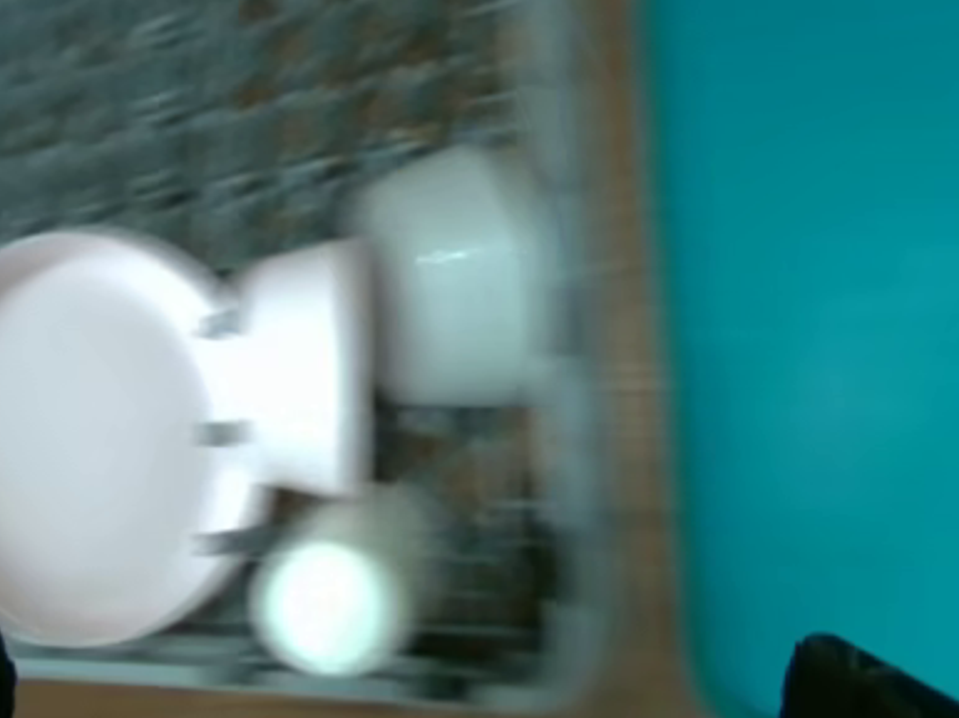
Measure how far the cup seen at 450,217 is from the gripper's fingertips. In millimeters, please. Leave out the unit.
244
